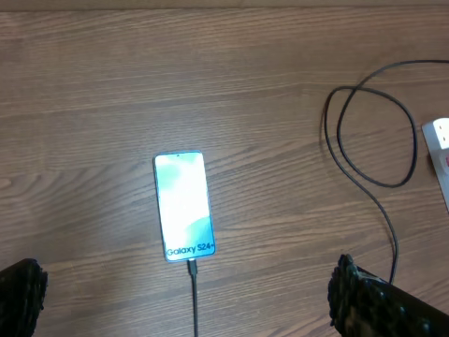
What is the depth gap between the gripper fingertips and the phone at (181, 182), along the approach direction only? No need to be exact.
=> 0.33 metres
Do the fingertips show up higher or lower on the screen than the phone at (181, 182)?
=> lower
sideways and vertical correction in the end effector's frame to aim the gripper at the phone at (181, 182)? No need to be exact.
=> left 0.01 metres, down 0.15 metres
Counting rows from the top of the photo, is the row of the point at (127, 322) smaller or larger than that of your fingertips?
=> larger
